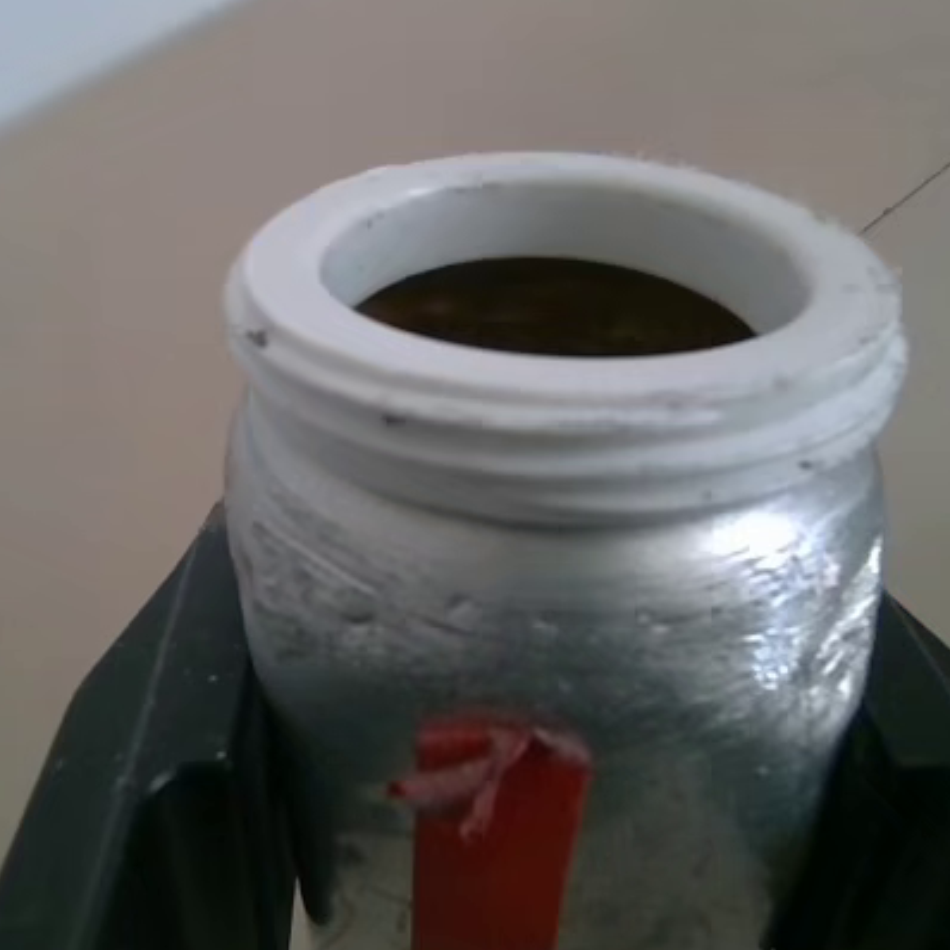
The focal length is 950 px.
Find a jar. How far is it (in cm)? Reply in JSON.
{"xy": [609, 550], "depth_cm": 5.3}
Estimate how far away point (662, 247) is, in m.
0.069
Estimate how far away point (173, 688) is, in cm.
6.3
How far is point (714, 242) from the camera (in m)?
0.067
